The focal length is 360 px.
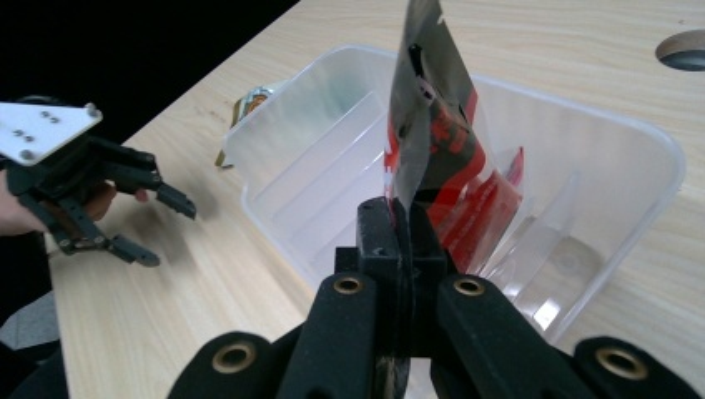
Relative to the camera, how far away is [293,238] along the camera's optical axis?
0.24 meters

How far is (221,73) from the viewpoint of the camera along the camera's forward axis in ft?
1.84

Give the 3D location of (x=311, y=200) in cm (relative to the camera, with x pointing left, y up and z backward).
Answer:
(2.7, -0.1, -24.1)

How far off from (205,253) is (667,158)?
1.082ft

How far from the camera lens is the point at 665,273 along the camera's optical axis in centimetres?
19.1

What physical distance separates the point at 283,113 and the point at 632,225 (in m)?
0.23

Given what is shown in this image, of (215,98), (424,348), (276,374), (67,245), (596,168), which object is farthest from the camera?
(215,98)

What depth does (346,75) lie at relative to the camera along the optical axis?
290 mm

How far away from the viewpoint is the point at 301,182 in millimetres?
264

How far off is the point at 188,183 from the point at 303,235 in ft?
0.79

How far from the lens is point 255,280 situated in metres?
0.29

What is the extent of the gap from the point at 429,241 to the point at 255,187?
0.740 feet

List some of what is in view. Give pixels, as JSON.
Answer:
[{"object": "red-and-silver foil pouch", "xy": [433, 135]}, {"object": "clear plastic tub", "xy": [657, 167]}]

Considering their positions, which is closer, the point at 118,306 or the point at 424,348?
the point at 424,348

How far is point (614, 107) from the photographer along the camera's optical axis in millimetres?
265

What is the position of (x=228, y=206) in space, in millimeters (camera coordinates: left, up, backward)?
(123, -8, -361)

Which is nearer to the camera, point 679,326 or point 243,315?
point 679,326

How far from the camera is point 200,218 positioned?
367mm
